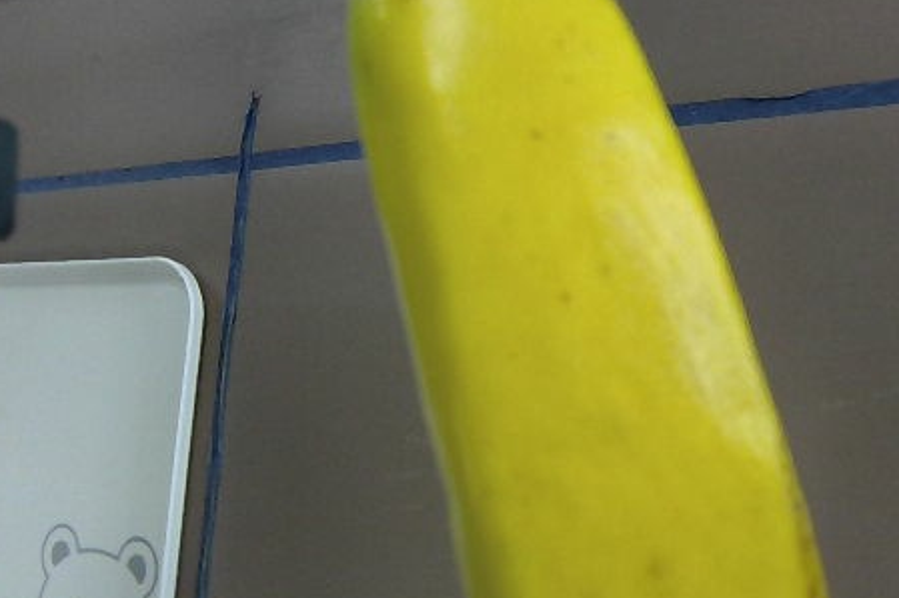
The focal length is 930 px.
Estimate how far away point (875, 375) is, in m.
0.349
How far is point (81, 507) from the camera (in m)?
0.541
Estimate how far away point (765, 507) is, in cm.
12.4
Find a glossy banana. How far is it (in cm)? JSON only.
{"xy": [643, 577], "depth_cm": 11.7}
